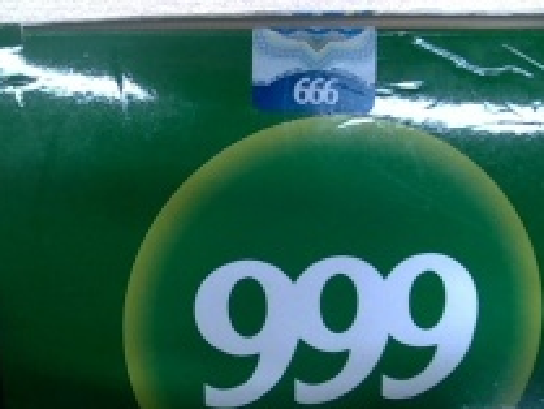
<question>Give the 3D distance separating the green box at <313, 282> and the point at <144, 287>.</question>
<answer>Roughly 2.1 cm in a straight line.</answer>
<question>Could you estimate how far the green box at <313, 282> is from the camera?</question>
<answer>7.1 cm from the camera.</answer>
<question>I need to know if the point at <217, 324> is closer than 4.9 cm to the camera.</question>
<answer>no</answer>
